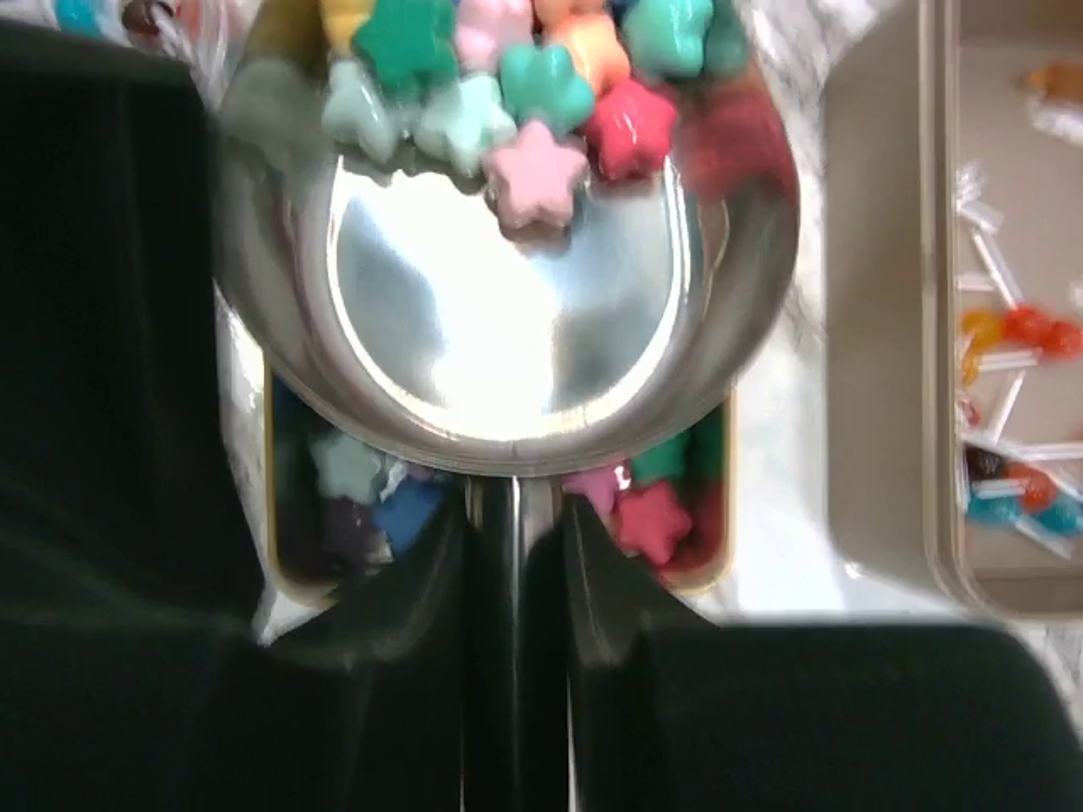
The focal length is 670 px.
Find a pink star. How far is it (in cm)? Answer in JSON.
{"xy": [535, 173], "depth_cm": 15.1}
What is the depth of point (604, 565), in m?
0.10
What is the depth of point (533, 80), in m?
0.15
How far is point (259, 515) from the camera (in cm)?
20.2
